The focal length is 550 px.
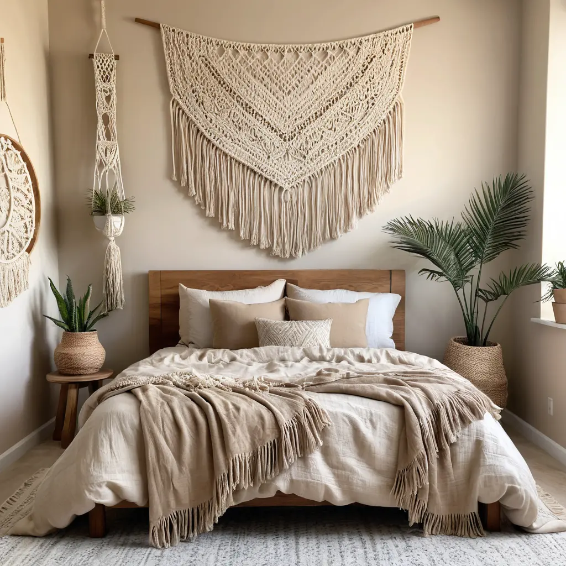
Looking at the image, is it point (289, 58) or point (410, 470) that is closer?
point (410, 470)

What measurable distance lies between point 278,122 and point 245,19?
2.34ft

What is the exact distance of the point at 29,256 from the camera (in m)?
3.18

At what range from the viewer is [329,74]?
359cm

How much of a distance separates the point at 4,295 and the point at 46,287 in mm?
584

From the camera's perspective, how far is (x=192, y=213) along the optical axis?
12.0 ft

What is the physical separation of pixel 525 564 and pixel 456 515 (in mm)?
279

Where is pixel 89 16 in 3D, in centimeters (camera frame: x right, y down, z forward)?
(-126, -173, 358)

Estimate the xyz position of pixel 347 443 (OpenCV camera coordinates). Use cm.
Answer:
(25, 61, 208)

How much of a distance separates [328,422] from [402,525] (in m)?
0.54

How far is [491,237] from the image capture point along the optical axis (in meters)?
3.28

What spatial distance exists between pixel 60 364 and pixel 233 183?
156 cm

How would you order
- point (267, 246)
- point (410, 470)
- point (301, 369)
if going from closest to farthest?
point (410, 470)
point (301, 369)
point (267, 246)

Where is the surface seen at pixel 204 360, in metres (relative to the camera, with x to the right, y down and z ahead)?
(-0.41, 0.40, 2.86)

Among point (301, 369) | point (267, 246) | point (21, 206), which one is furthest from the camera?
point (267, 246)

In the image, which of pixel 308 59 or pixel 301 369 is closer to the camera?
pixel 301 369

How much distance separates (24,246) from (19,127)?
68 centimetres

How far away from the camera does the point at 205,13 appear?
3.59 m

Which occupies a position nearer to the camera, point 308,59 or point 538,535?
point 538,535

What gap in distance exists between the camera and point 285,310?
3426mm

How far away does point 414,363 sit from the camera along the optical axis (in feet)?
8.98

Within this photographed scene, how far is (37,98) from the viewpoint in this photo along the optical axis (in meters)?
3.38

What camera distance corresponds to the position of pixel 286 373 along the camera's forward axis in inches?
100
